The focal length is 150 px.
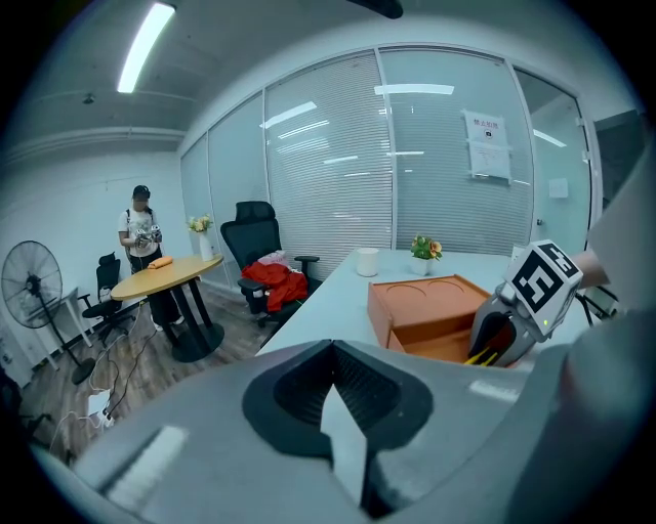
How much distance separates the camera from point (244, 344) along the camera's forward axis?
114.6 cm

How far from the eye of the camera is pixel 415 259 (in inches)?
20.17

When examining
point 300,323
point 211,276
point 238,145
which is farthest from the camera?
point 211,276

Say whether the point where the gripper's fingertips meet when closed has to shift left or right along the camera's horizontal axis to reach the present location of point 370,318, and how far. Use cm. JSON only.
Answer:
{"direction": "right", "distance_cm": 8.2}

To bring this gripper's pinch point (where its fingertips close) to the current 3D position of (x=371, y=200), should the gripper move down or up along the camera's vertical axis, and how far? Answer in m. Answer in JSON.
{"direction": "up", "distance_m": 0.495}

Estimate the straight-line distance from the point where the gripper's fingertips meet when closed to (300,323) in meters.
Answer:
0.258

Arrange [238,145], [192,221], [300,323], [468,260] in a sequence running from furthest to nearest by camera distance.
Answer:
[238,145]
[192,221]
[468,260]
[300,323]

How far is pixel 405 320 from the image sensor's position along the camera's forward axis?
0.748ft

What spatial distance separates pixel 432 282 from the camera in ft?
1.081

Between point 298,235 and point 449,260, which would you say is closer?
point 449,260

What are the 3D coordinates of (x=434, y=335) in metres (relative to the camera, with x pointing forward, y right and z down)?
(0.236, 0.188, 0.130)

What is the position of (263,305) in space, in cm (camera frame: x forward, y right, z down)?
(97.9, -45.0, 28.0)

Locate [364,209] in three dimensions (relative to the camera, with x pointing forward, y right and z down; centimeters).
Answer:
(103.7, 23.7, -38.6)

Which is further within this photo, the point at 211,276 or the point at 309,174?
the point at 211,276

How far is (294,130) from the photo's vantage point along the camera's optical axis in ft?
3.287

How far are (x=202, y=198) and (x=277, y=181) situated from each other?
1.432m

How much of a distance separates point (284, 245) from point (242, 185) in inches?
31.33

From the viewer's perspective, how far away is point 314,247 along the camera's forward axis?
1.288 meters

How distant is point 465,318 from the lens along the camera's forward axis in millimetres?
221

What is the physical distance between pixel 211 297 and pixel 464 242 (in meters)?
2.941

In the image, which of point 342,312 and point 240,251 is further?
point 240,251

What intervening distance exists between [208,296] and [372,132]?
275.5 cm

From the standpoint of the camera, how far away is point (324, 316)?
0.362m

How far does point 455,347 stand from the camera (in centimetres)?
21.6

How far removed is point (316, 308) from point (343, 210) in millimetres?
875

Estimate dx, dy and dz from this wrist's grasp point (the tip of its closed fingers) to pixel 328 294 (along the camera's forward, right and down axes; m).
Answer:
(0.354, -0.014, 0.038)

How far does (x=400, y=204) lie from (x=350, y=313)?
2.901 feet
